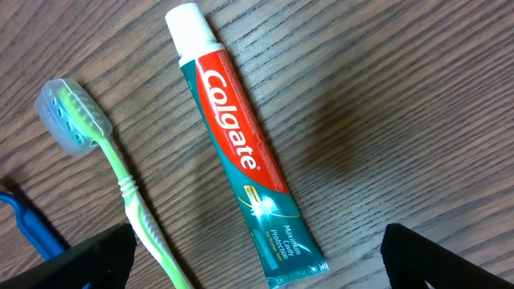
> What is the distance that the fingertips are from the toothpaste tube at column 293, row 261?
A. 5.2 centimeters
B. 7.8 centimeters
A
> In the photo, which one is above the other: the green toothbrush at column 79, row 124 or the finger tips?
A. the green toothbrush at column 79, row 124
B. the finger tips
A
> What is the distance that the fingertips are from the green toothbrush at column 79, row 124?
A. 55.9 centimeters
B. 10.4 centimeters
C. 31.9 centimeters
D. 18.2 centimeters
B
